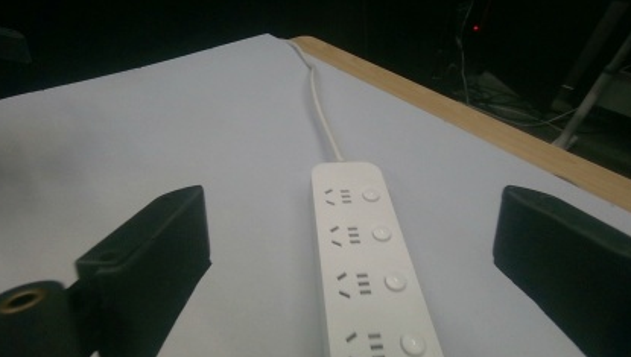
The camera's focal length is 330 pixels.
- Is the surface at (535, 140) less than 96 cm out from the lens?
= yes
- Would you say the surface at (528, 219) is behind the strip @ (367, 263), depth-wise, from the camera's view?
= no
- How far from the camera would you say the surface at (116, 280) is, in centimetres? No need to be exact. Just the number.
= 6
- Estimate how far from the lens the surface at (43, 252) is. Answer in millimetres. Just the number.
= 266
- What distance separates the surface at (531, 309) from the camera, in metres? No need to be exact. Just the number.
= 0.25
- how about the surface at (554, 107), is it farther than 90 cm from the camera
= yes
